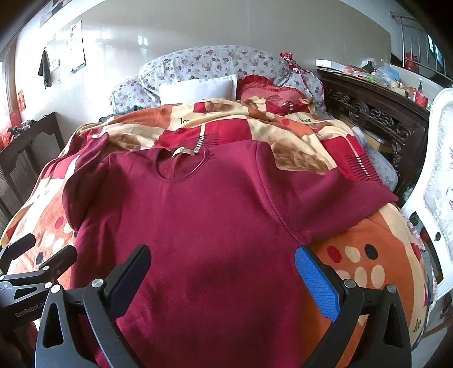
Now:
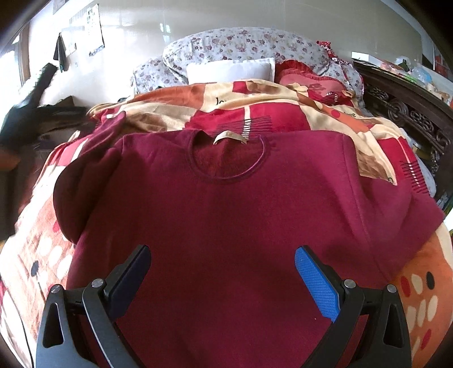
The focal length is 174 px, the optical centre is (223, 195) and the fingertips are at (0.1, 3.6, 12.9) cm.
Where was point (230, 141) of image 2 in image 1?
[182, 154]
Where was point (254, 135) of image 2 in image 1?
[203, 148]
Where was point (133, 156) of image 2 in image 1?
[117, 169]
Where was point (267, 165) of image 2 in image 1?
[203, 169]
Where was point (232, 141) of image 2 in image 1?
[183, 155]
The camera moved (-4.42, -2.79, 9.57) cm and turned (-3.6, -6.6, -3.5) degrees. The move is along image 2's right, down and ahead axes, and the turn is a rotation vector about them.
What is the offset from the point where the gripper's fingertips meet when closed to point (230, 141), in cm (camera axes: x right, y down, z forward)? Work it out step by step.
Same point in image 1: (182, 154)
Lens distortion: too large to triangulate
Depth by eye ≈ 22.0 cm
Right of the camera ≈ 0.9 cm
Down from the camera ≈ -7.1 cm
Offset = (right, down, depth) − fingertips = (0.9, -7.1, 22.0) − (0.1, 3.6, 12.9) = (0.8, -10.7, 9.1) cm
Between the fingers? no
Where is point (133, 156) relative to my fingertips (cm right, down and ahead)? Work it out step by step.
Same point in image 1: (117, 169)
Lens distortion: too large to triangulate
Depth by eye ≈ 21.7 cm
Right of the camera ≈ -12.6 cm
Down from the camera ≈ -5.4 cm
Offset = (right, down, depth) − fingertips = (-12.6, -5.4, 21.7) − (0.1, 3.6, 12.9) = (-12.7, -9.0, 8.8) cm
Between the fingers? no
